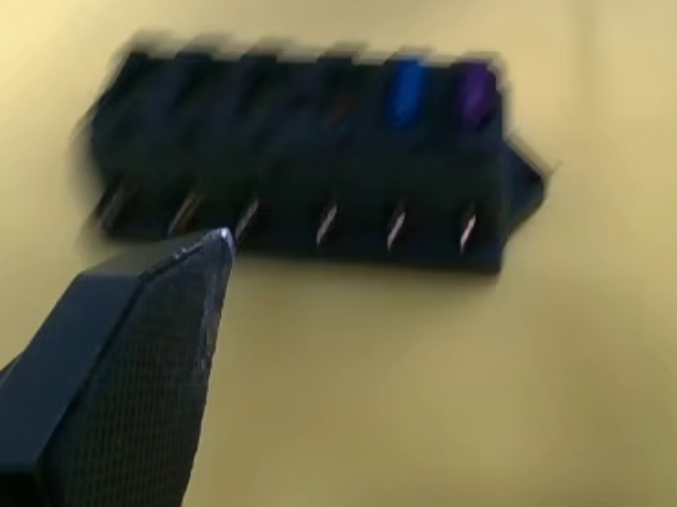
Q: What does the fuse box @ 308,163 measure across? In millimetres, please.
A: Maybe 46 millimetres.
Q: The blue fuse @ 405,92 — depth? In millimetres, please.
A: Roughly 153 millimetres.
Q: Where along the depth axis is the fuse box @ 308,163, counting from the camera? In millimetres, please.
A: That's 147 millimetres.
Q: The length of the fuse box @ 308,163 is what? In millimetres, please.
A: Probably 102 millimetres.
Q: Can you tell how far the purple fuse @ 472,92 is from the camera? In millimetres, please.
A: About 151 millimetres.
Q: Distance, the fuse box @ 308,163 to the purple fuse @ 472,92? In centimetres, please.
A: roughly 4 centimetres
